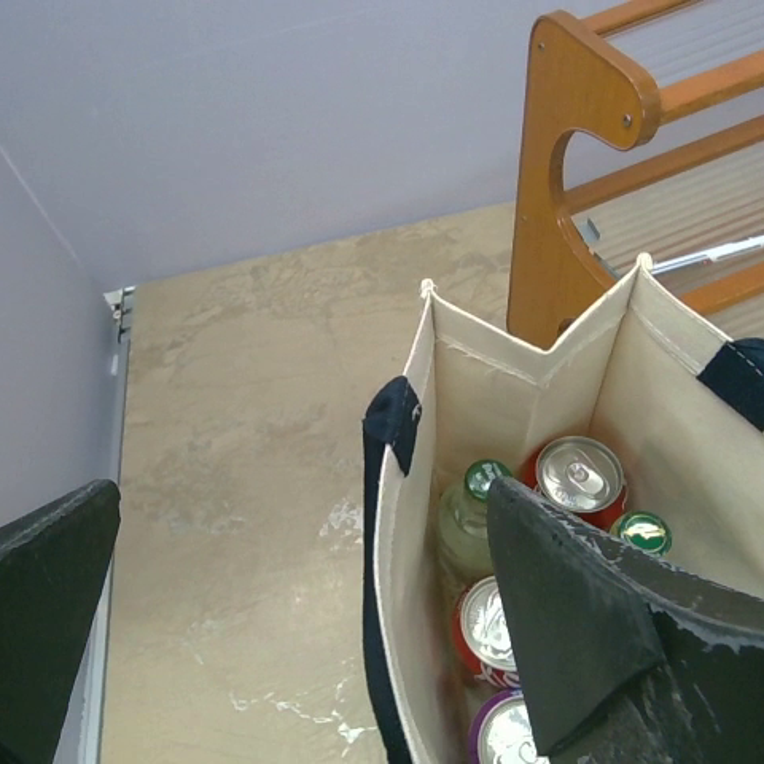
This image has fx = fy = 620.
How far ahead, along the approach direction, is the canvas bag @ x=519, y=382 from the gripper fingers (cm)?

14 cm

Does the wooden rack @ x=543, y=128 sit on the left-hand side of the gripper in this picture? Write 1 for yes and 0 for no.

0

The canvas bag @ x=519, y=382 is to the right of the end effector, true? Write 1 for yes and 0 for no.

1

